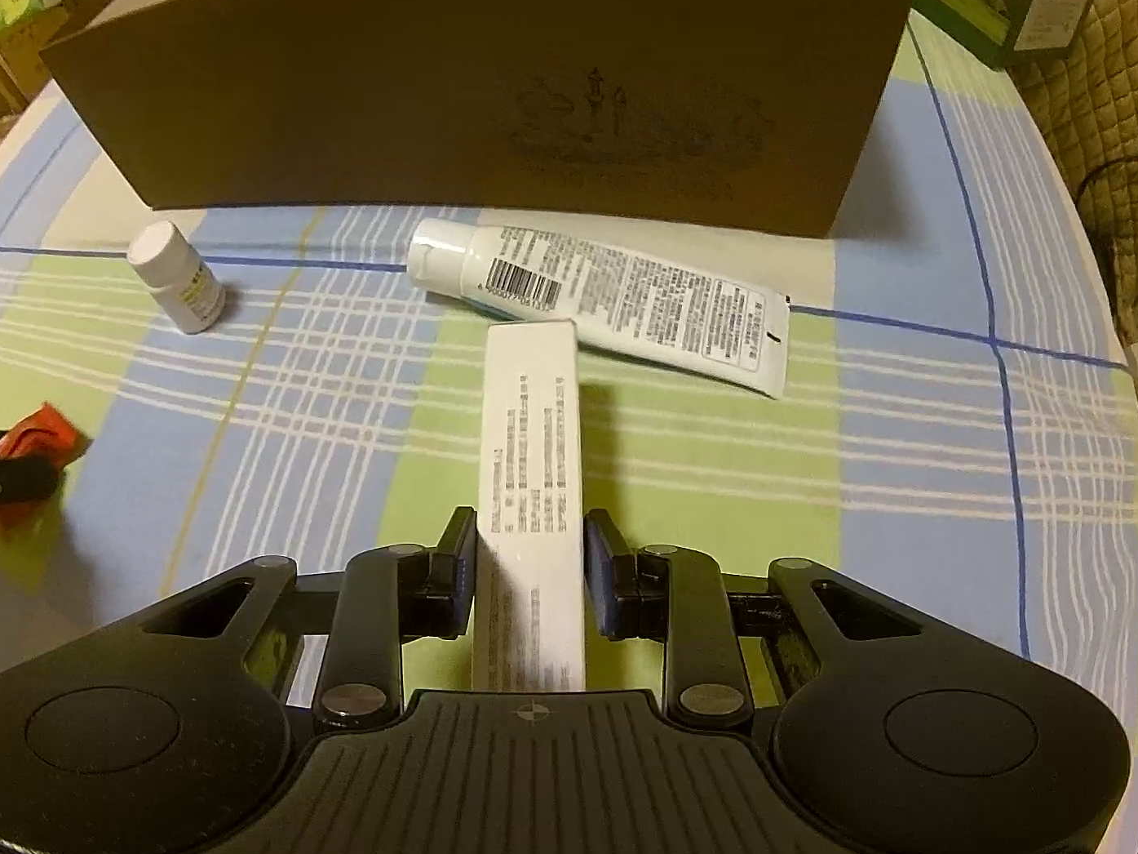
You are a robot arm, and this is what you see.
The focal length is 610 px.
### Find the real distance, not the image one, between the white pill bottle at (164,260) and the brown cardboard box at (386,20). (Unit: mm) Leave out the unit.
127

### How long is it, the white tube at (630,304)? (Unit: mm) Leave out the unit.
141

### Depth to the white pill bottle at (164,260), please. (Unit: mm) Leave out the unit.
208

